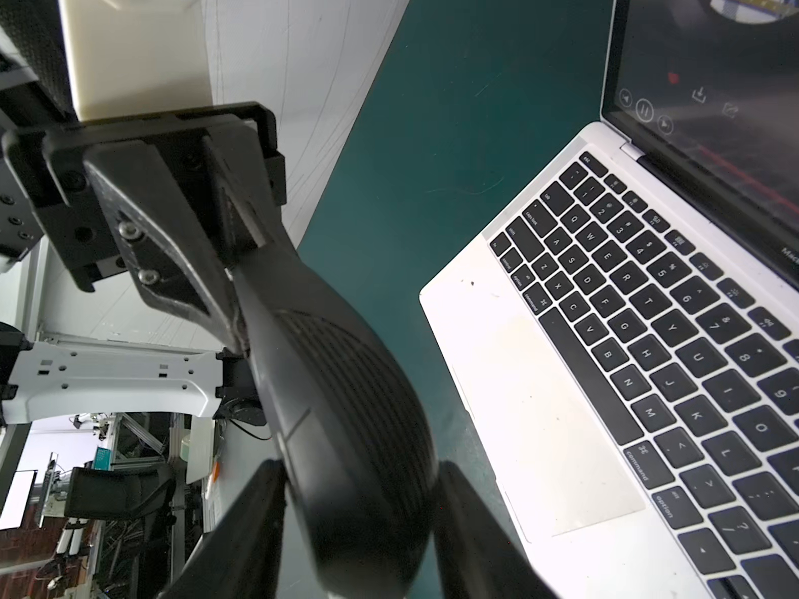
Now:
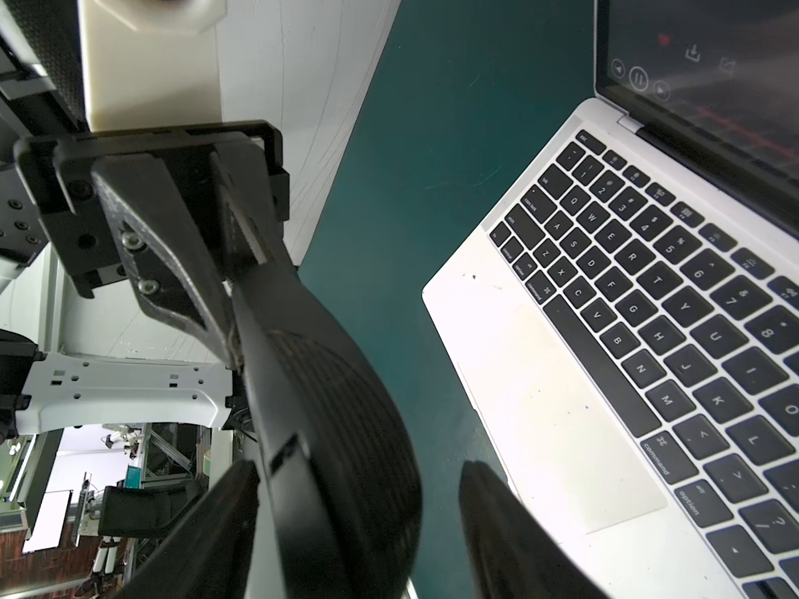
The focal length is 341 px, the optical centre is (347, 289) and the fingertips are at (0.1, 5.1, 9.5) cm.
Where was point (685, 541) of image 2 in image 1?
[659, 540]
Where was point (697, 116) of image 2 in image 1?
[692, 149]
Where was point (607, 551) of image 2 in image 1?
[587, 547]
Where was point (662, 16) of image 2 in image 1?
[674, 57]
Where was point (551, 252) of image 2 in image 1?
[549, 266]
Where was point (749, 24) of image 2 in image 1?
[753, 75]
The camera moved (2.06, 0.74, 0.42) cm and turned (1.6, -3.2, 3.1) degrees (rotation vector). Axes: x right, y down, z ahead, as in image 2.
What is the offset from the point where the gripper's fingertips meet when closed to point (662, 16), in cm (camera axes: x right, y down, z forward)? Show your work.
Same point in image 1: (674, 57)
Lens distortion: small
Without the rotation = (674, 57) rotated by (-1.6, 3.2, -3.1) degrees = (692, 40)
Disparity in x = 692 - 662 = 30 px
Pixels from centre = 692 - 347 = 345 px
Depth = (focal length * move right - pixels from centre * move ahead) / disparity = (341 * 2.06 - 345 * 0.42) / 30 = (702.46 - 144.9) / 30 = 557.56 / 30 = 18.6 cm
Right of the camera: about 17.2 cm
Down from the camera: about -14.0 cm
From the fingertips = (right, down, depth) - fingertips = (17.2, -14.0, 18.6) - (0.1, 5.1, 9.5) = (17.1, -19.1, 9.1) cm
Between the fingers? no
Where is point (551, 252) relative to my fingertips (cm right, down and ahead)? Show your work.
Same point in image 1: (549, 266)
Lens distortion: small
Without the rotation = (549, 266) rotated by (-1.6, 3.2, -3.1) degrees = (574, 263)
Disparity in x = 574 - 551 = 23 px
Pixels from centre = 574 - 347 = 227 px
Depth = (focal length * move right - pixels from centre * move ahead) / disparity = (341 * 2.06 - 227 * 0.42) / 23 = (702.46 - 95.34) / 23 = 607.12 / 23 = 26.4 cm
Right of the camera: about 15.8 cm
Down from the camera: about -2.6 cm
From the fingertips = (right, down, depth) - fingertips = (15.8, -2.6, 26.4) - (0.1, 5.1, 9.5) = (15.7, -7.7, 16.9) cm
Between the fingers? no
